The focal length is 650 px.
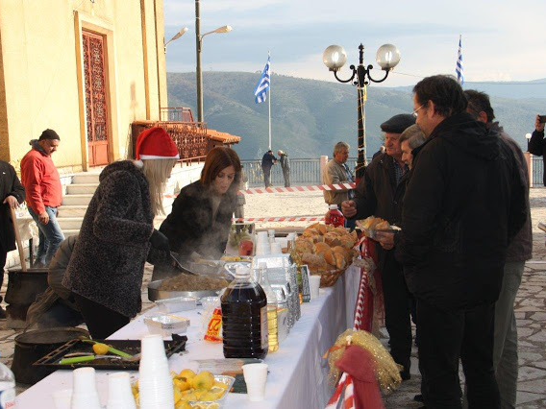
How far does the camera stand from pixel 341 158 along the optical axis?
1041 cm

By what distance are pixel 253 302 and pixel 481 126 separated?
1.54m

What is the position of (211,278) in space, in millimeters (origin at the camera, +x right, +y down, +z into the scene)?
(-379, 463, 4022)

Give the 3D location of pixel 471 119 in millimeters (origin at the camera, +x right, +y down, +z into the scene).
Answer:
(997, -427, 3230)

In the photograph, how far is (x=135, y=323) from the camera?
3474 mm

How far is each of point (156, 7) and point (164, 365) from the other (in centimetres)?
2164

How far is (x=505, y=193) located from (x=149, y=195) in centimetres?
199

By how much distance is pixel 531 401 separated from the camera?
16.1ft

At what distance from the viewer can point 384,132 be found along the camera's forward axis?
549cm

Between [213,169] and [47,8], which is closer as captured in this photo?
[213,169]

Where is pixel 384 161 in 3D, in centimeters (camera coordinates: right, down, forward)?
(91, -35, 531)

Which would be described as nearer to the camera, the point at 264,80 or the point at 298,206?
the point at 298,206

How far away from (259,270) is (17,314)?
448cm

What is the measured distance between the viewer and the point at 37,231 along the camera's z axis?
38.3 feet

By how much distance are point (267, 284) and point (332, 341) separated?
1413 millimetres

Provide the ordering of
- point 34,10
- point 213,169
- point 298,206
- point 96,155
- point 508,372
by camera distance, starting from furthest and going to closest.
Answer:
point 298,206 → point 96,155 → point 34,10 → point 213,169 → point 508,372

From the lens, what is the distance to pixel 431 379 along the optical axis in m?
3.33

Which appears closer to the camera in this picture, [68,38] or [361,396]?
[361,396]

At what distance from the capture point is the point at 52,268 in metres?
4.51

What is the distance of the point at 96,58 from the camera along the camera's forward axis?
57.5ft

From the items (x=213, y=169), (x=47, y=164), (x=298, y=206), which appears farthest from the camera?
(x=298, y=206)

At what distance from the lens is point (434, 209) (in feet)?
10.2

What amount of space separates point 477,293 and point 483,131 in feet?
2.68
